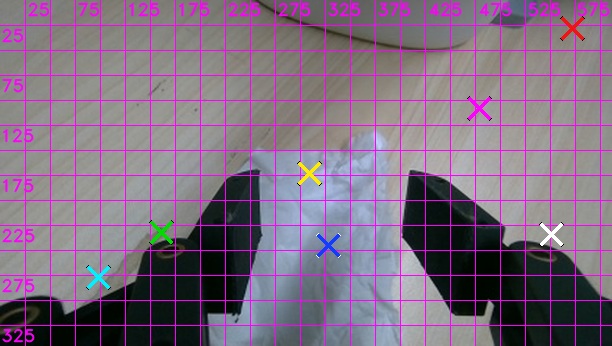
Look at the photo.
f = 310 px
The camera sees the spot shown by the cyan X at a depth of 5 inches.
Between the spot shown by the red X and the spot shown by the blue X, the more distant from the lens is the spot shown by the red X.
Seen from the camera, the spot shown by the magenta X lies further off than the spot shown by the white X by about 1 inch.
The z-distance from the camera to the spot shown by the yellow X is 6 inches.
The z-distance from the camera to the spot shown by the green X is 6 inches.
